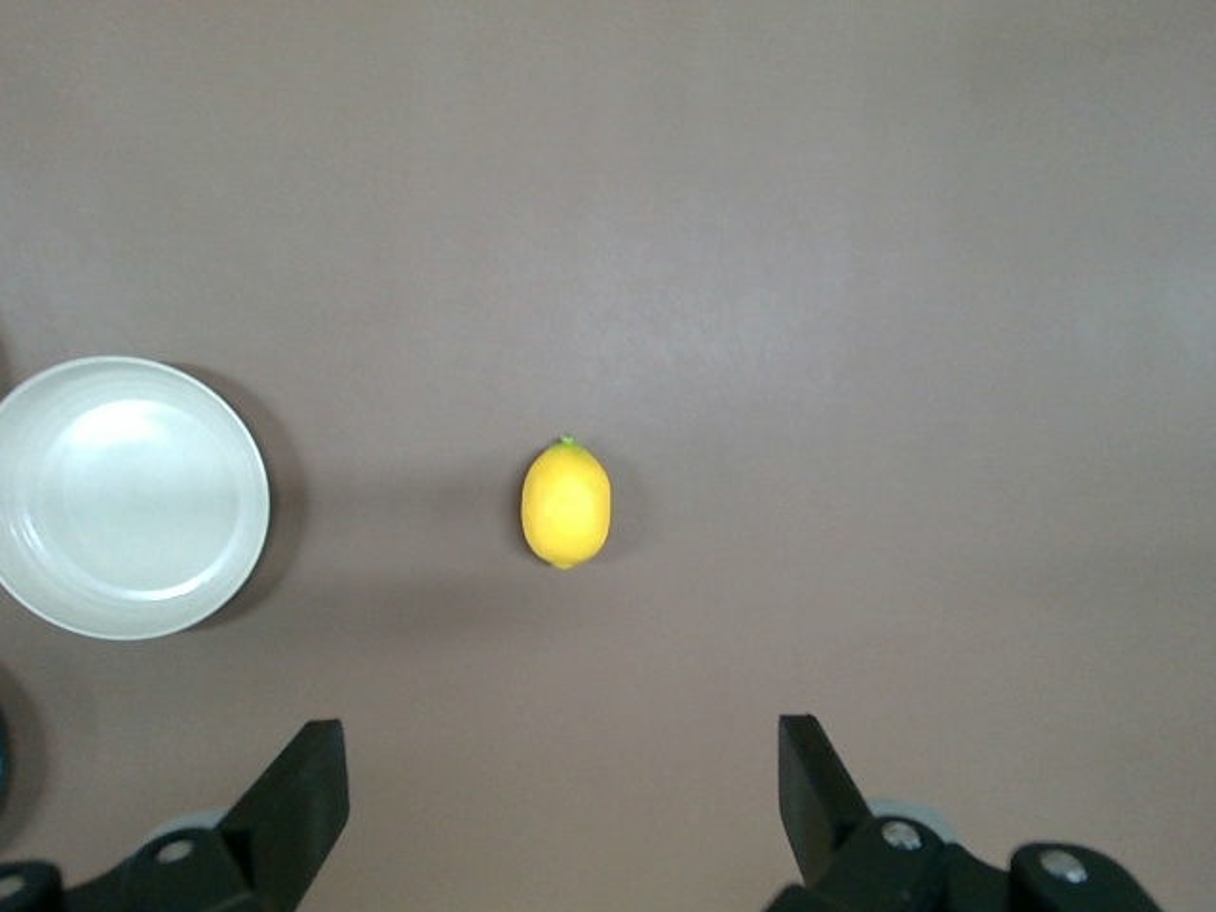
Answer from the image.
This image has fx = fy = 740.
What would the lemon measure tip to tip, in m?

0.092 metres

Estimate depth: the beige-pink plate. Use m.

0.520 metres

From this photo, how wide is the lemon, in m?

0.065 metres

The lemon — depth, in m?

0.495 metres

